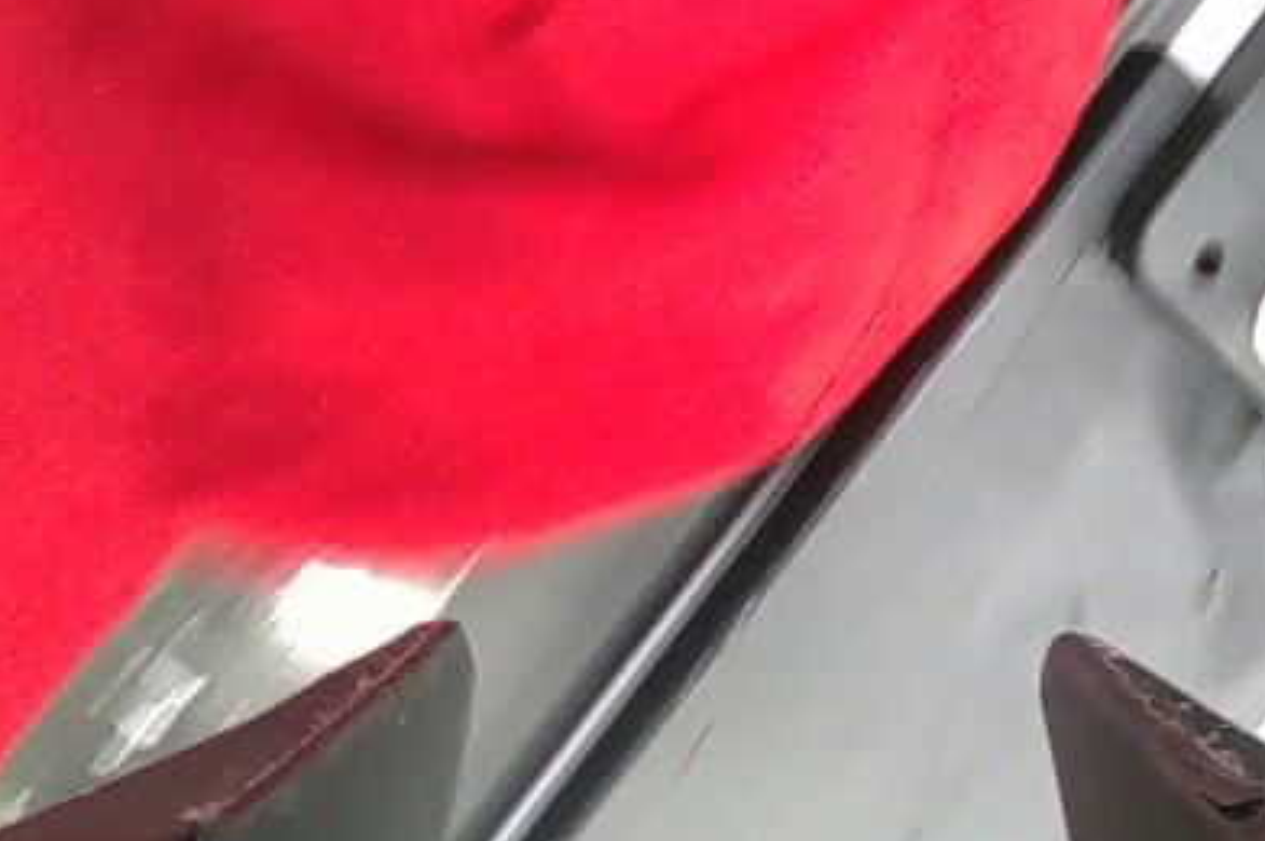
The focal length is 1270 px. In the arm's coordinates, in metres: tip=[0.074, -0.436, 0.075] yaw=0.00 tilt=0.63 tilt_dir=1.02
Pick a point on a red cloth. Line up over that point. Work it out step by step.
Red cloth: at (367, 134)
Spot straight below the gripper: (635, 518)
Gap right in the picture ≈ -0.036 m
Gap up in the picture ≈ 0.059 m
Picture right, in the arm's axes = (cos(yaw), sin(yaw)) = (cos(0.00), sin(0.00)) = (1.000, 0.000)
Picture up, in the arm's axes = (-sin(yaw), cos(yaw)) = (0.000, 1.000)
Move = gap right × picture right + gap up × picture up = -0.036 × (1.000, 0.000) + 0.059 × (0.000, 1.000) = (-0.036, 0.059) m
New position = tip + move = (0.074, -0.436) + (-0.036, 0.059) = (0.038, -0.377) m
Length of the move = √((-0.036)² + 0.059²) = 0.069 m
Lined up before moving (within 0.02 m)? 0.069 ≥ 0.02, so no
